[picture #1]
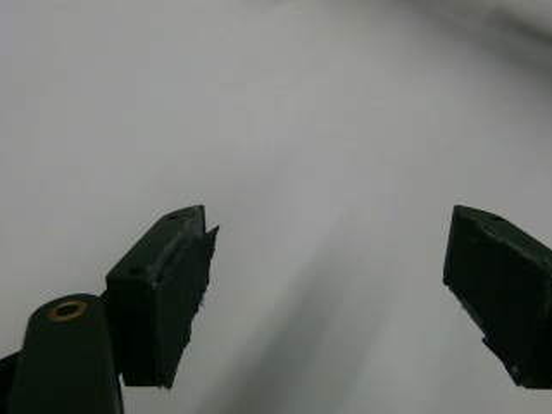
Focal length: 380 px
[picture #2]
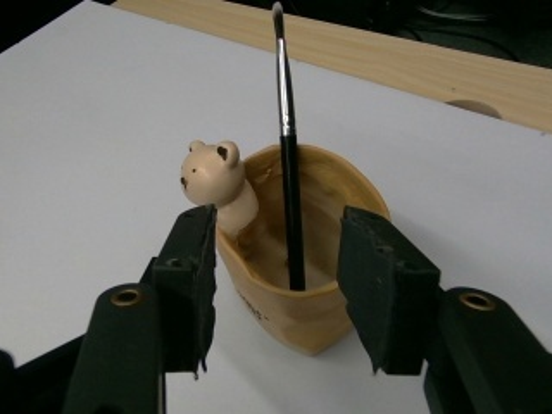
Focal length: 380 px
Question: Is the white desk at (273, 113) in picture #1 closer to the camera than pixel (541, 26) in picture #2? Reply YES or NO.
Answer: YES

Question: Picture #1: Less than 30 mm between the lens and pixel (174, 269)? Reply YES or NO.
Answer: NO

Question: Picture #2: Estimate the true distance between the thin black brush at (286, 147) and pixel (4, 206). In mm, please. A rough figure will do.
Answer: About 270 mm

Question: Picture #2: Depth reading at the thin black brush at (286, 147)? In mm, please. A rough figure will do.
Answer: About 171 mm

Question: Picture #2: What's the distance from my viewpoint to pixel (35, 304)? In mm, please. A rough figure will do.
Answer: About 235 mm

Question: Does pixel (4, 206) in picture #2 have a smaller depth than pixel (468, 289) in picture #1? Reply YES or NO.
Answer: NO

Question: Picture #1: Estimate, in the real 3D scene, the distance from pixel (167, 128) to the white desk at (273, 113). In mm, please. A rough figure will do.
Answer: About 64 mm

